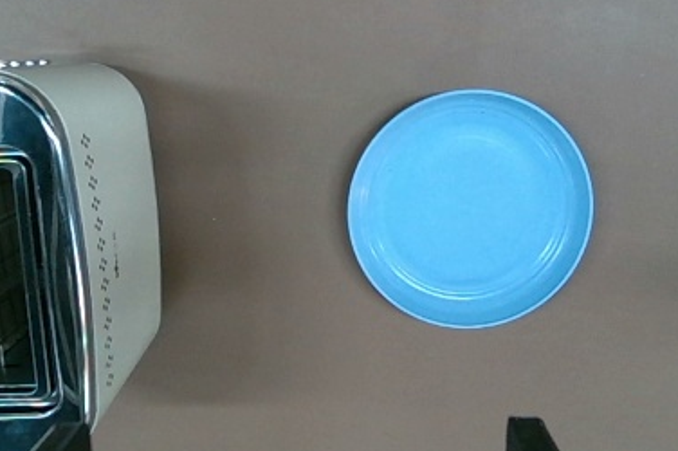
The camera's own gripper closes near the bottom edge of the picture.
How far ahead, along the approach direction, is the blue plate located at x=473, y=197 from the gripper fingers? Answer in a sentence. To be level with the blue plate, the gripper must still advance 41.8 cm.
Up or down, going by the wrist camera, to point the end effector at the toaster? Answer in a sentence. Judging by the wrist camera, the tool tip reaches alignment with the toaster by moving up.
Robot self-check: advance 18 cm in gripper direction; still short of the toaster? yep
